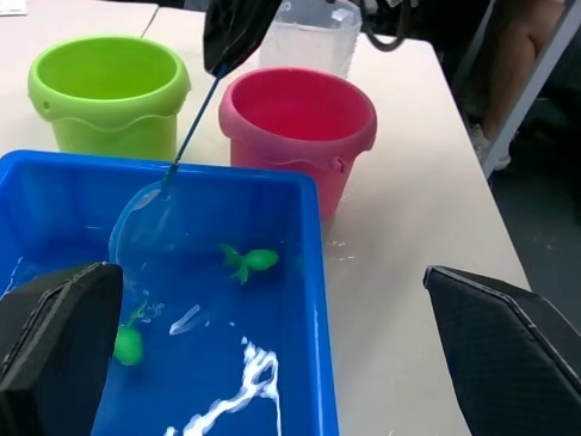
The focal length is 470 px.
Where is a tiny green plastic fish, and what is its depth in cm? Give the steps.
Pixel: (259, 259)
Opposite edges: (245, 281), (249, 251)
Span in the image = √((249 − 245)² + (281 − 251)²) = 30 px
True span ≈ 2.1 cm
Depth = focal length × true span ÷ span in the image = 470 × 2.1 ÷ 30 = 32.9 cm
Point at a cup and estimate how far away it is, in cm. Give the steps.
Pixel: (107, 112)
Opposite edges: (29, 88), (183, 101)
Span in the image = √((183 − 29)² + (101 − 88)²) = 155 px
True span ≈ 10.3 cm
Depth = focal length × true span ÷ span in the image = 470 × 10.3 ÷ 155 = 31.2 cm
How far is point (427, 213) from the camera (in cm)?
41.3
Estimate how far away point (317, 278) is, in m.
0.237
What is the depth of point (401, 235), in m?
0.388
